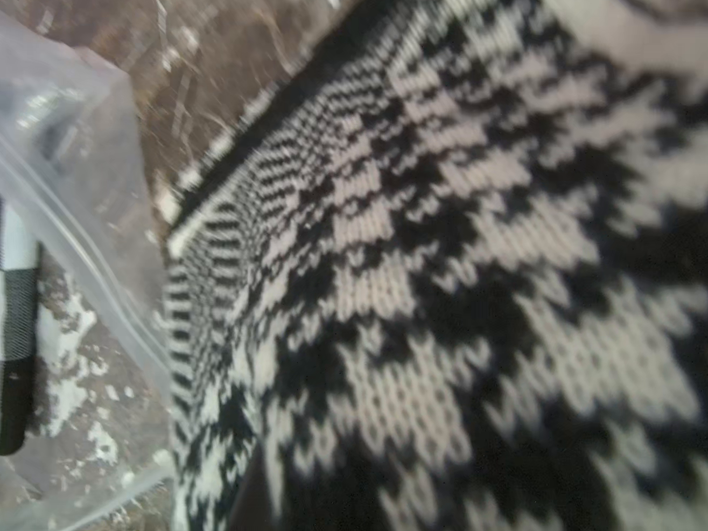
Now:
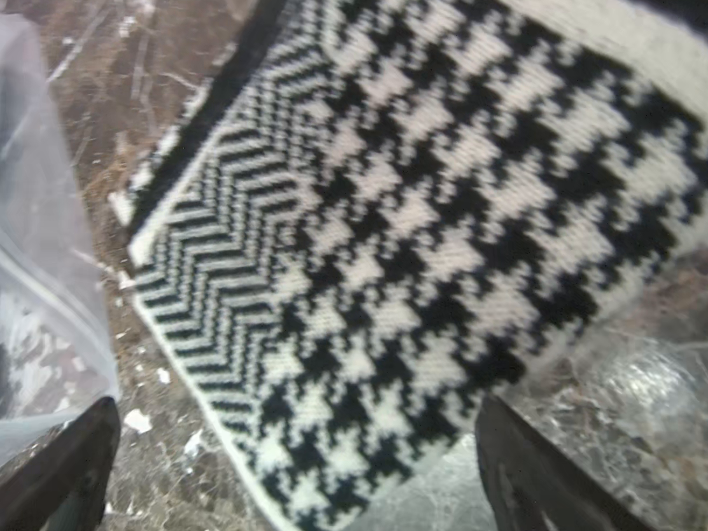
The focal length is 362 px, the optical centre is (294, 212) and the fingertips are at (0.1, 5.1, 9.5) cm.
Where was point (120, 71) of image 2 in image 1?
[162, 106]
